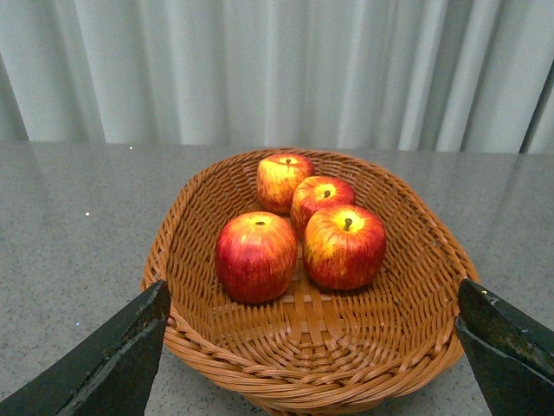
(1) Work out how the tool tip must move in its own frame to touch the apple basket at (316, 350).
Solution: 2.0cm to the right, 14.0cm down and 8.8cm forward
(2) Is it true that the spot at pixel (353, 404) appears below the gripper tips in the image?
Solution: yes
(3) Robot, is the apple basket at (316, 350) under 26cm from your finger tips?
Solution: yes
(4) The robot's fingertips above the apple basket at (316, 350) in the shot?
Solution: yes
